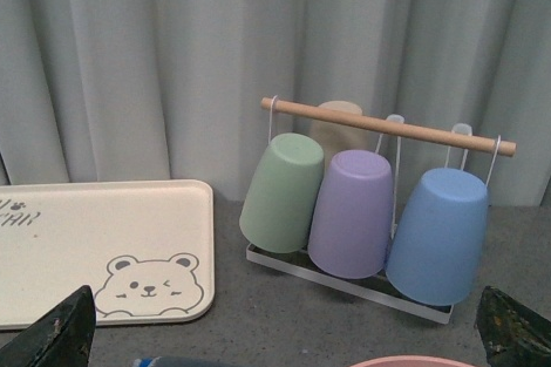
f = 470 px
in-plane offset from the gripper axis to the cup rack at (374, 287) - right by 0.13 meters, down by 0.26 meters
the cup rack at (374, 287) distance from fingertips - 0.41 meters
